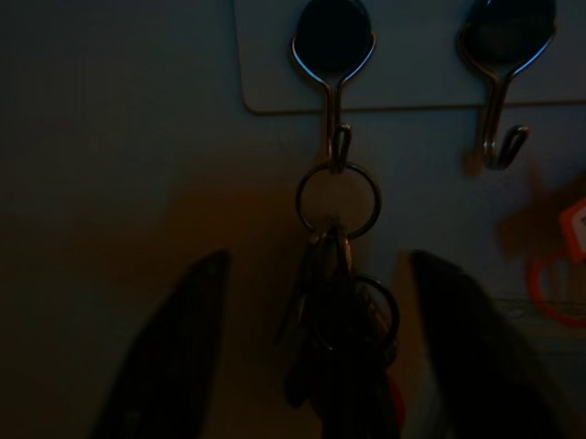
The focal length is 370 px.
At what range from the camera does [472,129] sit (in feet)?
0.347

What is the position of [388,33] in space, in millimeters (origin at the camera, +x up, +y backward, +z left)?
(51, -98, -26)

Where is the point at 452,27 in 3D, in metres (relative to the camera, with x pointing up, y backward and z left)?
(0.053, -0.097, -0.043)

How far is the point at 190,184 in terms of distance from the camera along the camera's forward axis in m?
0.117

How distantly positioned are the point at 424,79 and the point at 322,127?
3.1 centimetres

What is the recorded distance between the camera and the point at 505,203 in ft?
0.370

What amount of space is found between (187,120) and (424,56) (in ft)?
0.232

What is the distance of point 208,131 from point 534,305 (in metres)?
0.119

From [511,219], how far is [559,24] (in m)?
0.055

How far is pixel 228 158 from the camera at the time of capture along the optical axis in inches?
4.45

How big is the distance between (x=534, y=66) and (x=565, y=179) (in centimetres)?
3.6

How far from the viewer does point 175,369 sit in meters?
0.072

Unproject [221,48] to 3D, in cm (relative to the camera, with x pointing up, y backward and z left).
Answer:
(5.0, -10.4, 2.1)

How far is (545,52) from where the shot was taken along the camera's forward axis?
0.097 meters

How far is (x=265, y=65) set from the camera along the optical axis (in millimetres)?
103

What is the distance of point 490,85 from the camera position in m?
0.101

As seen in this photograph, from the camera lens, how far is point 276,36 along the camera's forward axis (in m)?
0.100
